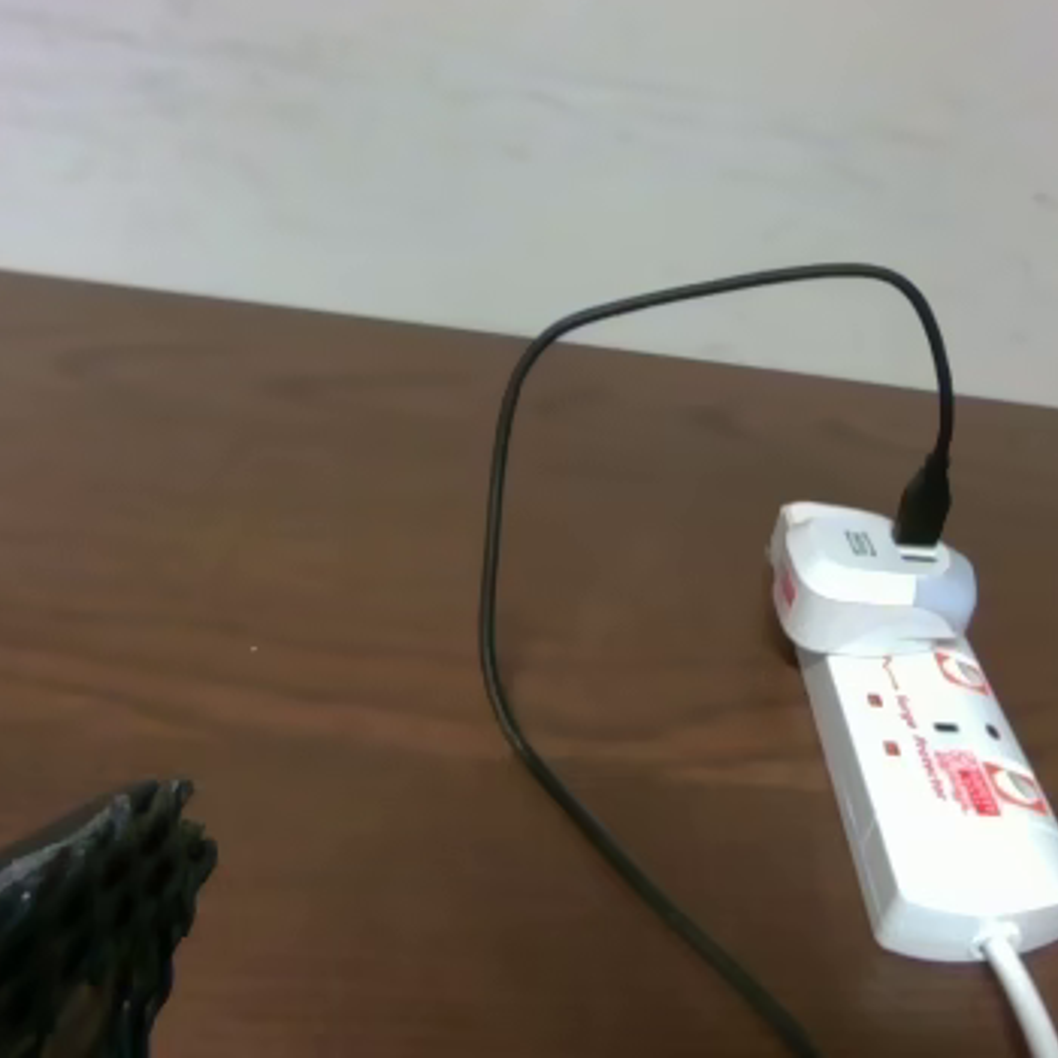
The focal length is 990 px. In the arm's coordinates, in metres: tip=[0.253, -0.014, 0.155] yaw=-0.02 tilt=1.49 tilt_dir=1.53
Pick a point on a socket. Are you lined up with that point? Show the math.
Socket: at (938, 772)
Spot straight below the gripper: below the image
Error right in the image ≈ 0.105 m
Error up in the image ≈ 0.157 m
Image right, in the arm's axes = (cos(yaw), sin(yaw)) = (cos(-0.02), sin(-0.02)) = (1.000, -0.020)
Image up, in the arm's axes = (-sin(yaw), cos(yaw)) = (0.020, 1.000)
Move = error right × image right + error up × image up = 0.105 × (1.000, -0.020) + 0.157 × (0.020, 1.000) = (0.108, 0.155) m
Target = tip + move = (0.253, -0.014) + (0.108, 0.155) = (0.361, 0.141) m
Distance to move = √(0.108² + 0.155²) = 0.189 m
Lined up (within 0.02 m)? 0.189 ≥ 0.02, so no
